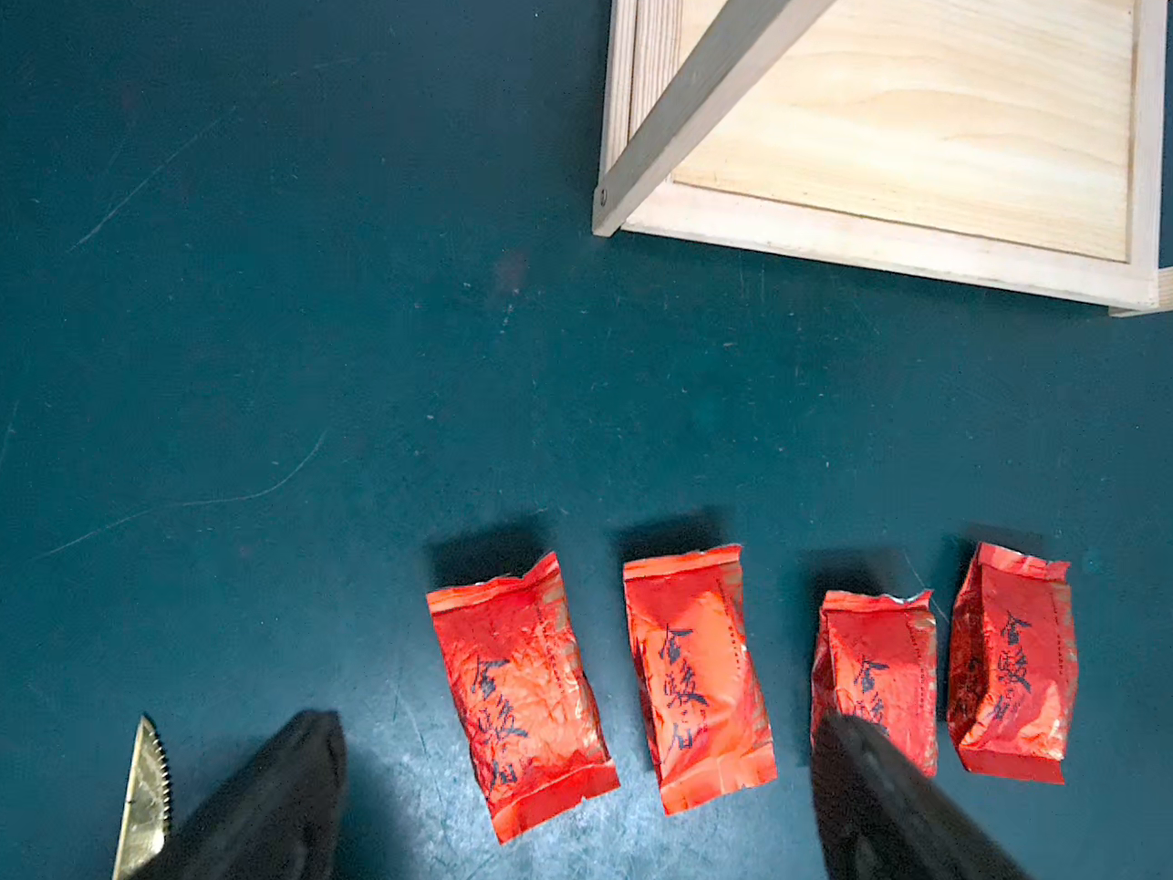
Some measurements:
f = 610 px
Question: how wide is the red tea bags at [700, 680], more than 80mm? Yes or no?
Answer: No.

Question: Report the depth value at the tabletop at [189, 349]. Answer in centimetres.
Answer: 24.1cm.

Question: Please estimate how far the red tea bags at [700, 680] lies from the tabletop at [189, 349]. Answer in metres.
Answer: 0.243m.

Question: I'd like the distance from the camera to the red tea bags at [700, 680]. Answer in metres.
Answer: 0.261m.

